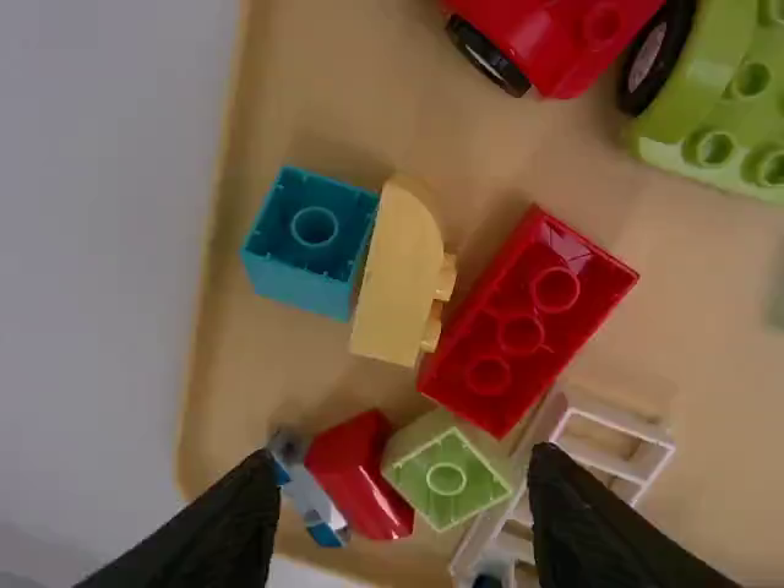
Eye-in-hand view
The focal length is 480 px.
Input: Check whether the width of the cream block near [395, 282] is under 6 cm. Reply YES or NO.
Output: YES.
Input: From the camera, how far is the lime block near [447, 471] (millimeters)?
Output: 162
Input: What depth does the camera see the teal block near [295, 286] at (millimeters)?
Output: 139
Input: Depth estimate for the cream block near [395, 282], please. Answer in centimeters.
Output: 13.0
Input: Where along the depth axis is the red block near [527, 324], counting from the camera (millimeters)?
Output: 142
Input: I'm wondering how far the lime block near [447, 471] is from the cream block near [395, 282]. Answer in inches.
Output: 2.9
